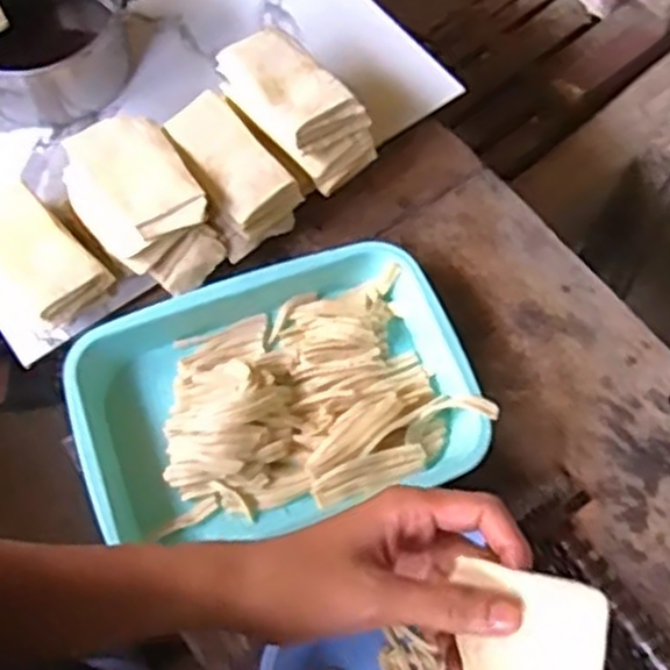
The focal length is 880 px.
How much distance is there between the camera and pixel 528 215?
0.825m

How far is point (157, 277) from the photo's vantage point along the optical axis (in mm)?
753

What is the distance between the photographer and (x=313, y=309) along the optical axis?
76.7cm

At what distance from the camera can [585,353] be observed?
769 millimetres

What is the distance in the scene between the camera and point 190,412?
72.2 centimetres

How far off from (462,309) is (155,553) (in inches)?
17.37

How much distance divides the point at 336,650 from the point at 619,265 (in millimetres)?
748

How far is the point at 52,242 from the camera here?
73.2 centimetres

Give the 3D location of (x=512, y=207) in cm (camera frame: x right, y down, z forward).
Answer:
(16.6, -12.0, 83.0)

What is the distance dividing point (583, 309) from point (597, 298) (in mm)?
18

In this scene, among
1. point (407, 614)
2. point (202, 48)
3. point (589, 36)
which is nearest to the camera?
point (407, 614)

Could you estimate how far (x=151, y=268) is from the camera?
748 millimetres

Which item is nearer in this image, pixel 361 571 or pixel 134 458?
pixel 361 571

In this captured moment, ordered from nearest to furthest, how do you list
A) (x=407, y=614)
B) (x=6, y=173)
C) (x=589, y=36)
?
(x=407, y=614) → (x=6, y=173) → (x=589, y=36)

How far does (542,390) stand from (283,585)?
417mm

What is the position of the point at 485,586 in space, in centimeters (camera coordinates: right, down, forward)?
(6.5, 10.8, 38.2)

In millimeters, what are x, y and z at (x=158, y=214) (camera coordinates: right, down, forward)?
(-142, -97, 706)

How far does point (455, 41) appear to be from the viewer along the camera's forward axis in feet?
4.642

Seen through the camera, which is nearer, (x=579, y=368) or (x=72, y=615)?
(x=72, y=615)

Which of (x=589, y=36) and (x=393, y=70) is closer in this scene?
(x=393, y=70)

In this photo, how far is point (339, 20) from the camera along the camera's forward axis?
35.64 inches

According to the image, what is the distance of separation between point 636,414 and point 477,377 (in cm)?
13.5

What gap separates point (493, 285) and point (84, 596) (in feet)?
1.637
